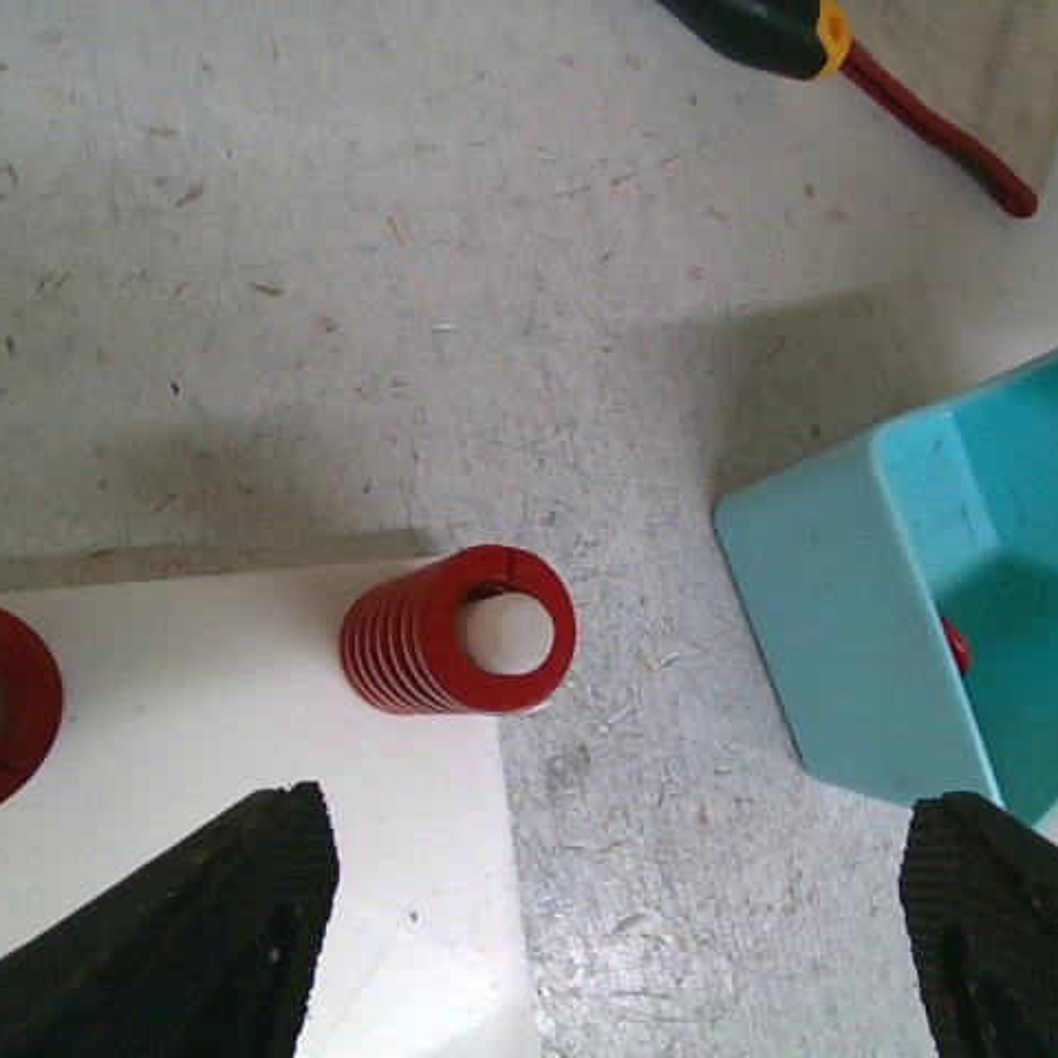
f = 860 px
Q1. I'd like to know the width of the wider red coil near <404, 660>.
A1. 2.6 cm

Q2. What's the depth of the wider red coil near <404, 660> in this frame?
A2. 15.0 cm

